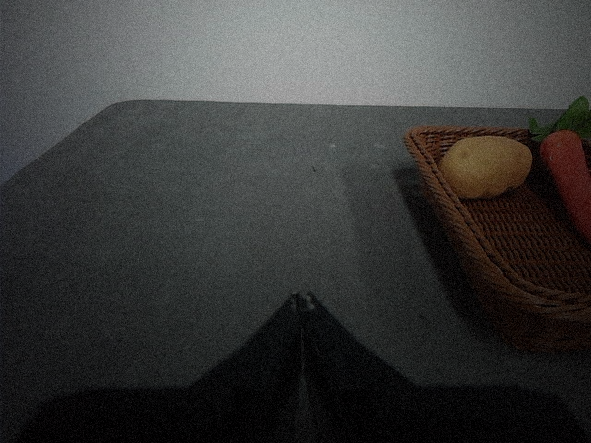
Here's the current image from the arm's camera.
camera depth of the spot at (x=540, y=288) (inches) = 8.9
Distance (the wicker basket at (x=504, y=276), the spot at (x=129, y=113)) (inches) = 24.1
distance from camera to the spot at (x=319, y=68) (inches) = 27.7
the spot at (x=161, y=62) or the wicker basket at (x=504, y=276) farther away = spot at (x=161, y=62)
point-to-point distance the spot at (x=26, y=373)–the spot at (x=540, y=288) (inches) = 11.7
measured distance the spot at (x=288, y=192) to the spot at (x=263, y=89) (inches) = 13.2
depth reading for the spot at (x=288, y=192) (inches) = 17.7
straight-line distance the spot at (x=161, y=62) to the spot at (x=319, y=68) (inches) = 10.2
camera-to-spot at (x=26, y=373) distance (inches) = 9.8
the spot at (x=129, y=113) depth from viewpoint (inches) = 26.3
